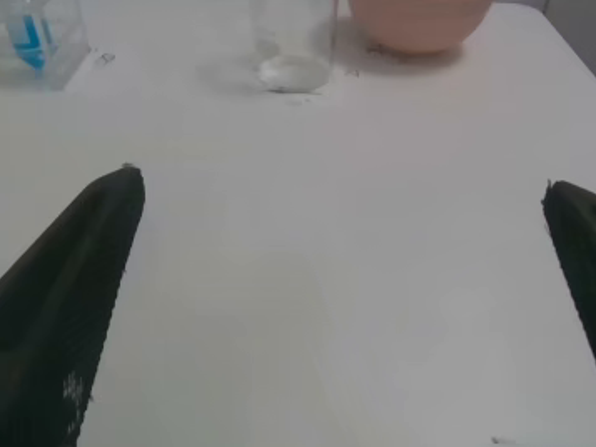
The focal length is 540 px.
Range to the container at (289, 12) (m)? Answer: 0.425 m
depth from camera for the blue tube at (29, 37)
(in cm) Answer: 44.0 cm
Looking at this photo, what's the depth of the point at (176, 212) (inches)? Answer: 13.8 in
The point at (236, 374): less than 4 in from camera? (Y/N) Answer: N
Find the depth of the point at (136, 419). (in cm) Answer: 24.7 cm
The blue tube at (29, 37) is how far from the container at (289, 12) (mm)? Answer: 215 mm
